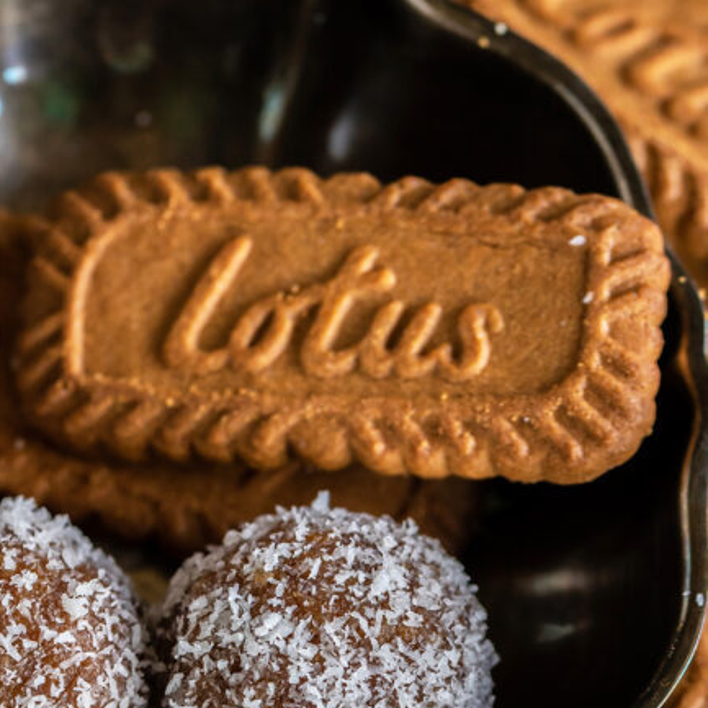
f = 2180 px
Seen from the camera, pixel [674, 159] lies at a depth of 24.5 cm.
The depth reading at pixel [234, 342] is 22.4 cm.
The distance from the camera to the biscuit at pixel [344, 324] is 22.3 cm.
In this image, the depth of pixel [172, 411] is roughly 22.6 cm.
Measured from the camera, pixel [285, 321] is 22.3 cm away.
